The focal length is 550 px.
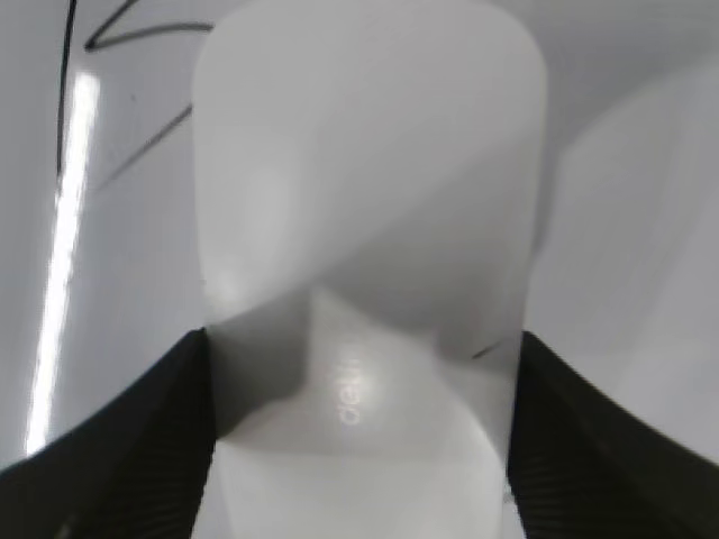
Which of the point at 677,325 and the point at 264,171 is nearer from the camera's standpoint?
the point at 264,171

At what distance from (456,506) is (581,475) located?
3.9cm

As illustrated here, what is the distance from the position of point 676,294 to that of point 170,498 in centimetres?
16.2

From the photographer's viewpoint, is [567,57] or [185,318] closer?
[567,57]

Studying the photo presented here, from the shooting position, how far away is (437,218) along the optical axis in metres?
0.096

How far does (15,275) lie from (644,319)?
222 millimetres

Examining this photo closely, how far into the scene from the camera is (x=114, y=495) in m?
0.069

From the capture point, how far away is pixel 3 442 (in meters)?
0.224

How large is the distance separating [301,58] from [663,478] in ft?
0.267

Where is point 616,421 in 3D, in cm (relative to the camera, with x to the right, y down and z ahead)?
(3.7, 2.5, 8.0)

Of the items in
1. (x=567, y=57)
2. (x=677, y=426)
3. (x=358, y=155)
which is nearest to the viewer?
(x=358, y=155)

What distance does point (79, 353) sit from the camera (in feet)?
0.688

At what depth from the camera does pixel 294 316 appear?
0.332ft

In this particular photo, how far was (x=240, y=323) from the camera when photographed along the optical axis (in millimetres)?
105

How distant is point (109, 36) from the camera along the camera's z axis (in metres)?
0.180

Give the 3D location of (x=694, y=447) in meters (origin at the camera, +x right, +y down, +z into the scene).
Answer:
(0.114, 0.068, 0.191)

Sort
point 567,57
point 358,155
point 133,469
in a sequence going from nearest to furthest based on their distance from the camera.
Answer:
1. point 133,469
2. point 358,155
3. point 567,57

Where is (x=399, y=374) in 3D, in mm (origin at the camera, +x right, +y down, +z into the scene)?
(7, 23, 102)

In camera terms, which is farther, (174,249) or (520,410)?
(174,249)

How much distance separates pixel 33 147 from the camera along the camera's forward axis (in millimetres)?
192

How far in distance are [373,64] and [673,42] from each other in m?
0.114

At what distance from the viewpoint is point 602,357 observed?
18.7cm

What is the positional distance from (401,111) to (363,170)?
0.012 m
